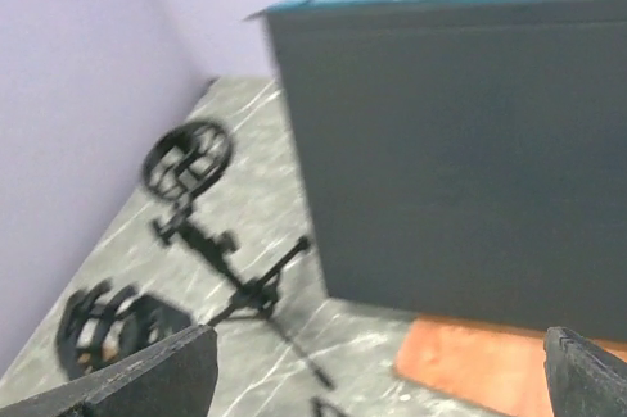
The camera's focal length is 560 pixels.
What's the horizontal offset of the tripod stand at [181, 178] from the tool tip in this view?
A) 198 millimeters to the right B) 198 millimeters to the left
B
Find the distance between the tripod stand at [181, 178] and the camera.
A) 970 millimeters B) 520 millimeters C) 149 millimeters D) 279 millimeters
B
